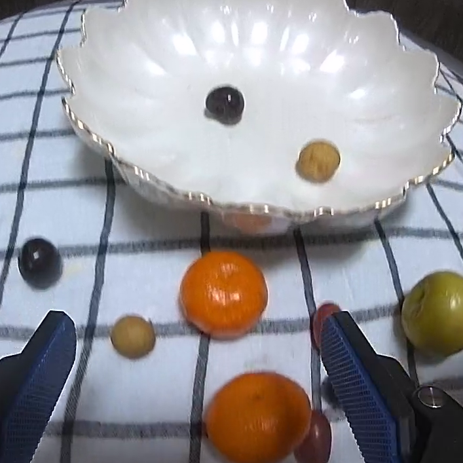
(1) To shift a zoomed-in viewing window from the dark grape at (224, 104) over to the tan longan, would the window move right or left?
Solution: right
(2) From the viewpoint of someone facing the lens, which side is the tan longan on when compared to the dark grape at (224, 104), right or left?
Solution: left
(3) When the white scalloped bowl at (137, 75) is dragged toward the photo's centre, which side of it leads, right or left?
Solution: right
(4) Suppose you list the objects from nearest to farthest relative to the camera. Is the green fruit at (443, 311) listed earlier than the tan longan?
Solution: yes
